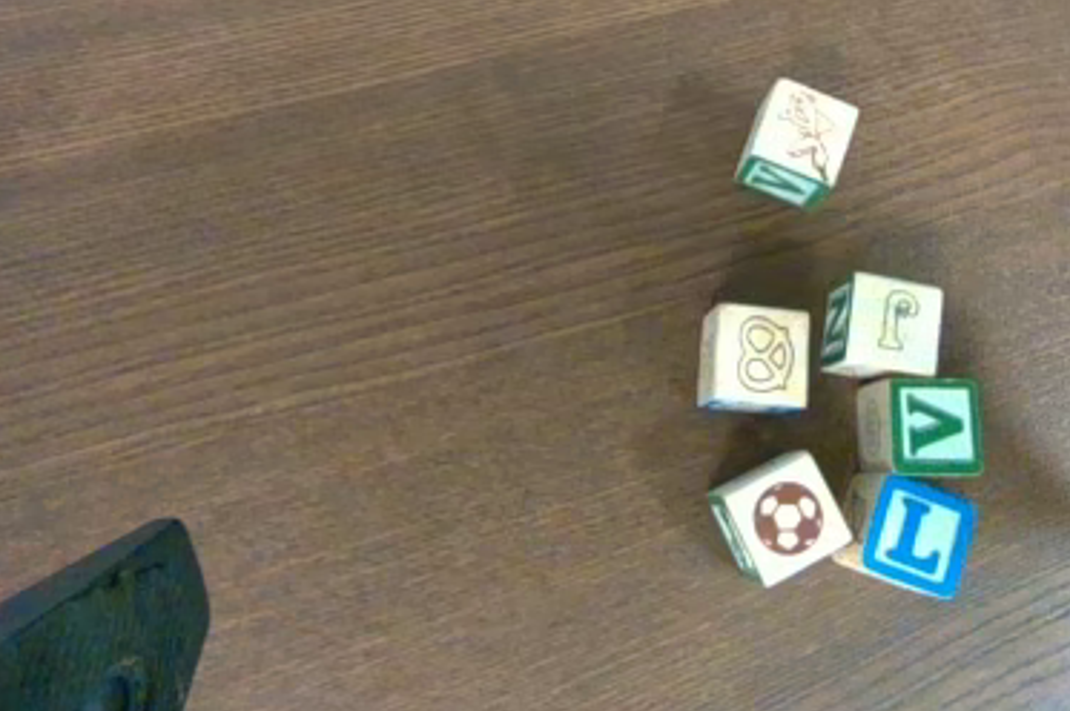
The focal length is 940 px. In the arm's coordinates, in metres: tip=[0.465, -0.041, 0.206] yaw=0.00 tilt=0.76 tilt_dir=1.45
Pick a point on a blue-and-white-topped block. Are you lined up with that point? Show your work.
Blue-and-white-topped block: pixel (907, 520)
Spot straight below the gripper: (583, 533)
Offset right in the picture ≈ 0.097 m
Offset up in the picture ≈ 0.005 m
Picture right, in the arm's axes = (cos(yaw), sin(yaw)) = (cos(0.00), sin(0.00)) = (1.000, 0.000)
Picture up, in the arm's axes = (-sin(yaw), cos(yaw)) = (0.000, 1.000)
Move = offset right * picture right + offset up * picture up = 0.097 * (1.000, 0.000) + 0.005 * (0.000, 1.000) = (0.097, 0.005) m
Goal = tip + move = (0.465, -0.041) + (0.097, 0.005) = (0.562, -0.036) m
Distance to move = sqrt(0.097^2 + 0.005^2) = 0.097 m
Lined up (within 0.02 m)? 0.097 >= 0.02, so no
